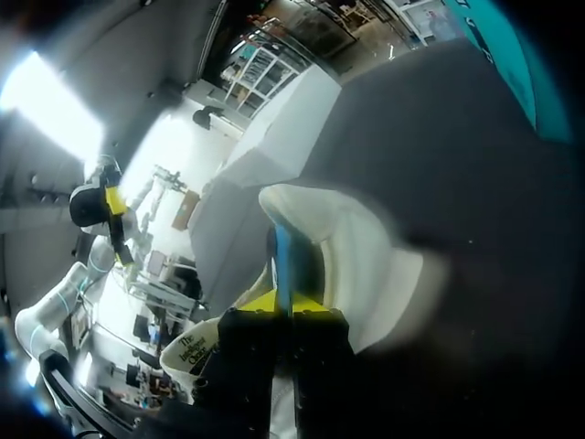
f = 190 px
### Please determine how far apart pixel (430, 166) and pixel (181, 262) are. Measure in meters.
Best guess: 4.564 m.

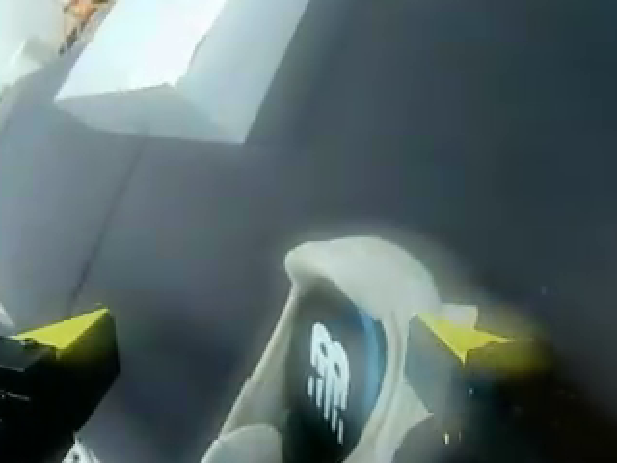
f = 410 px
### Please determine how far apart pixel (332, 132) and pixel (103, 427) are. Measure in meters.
Best guess: 0.391 m.

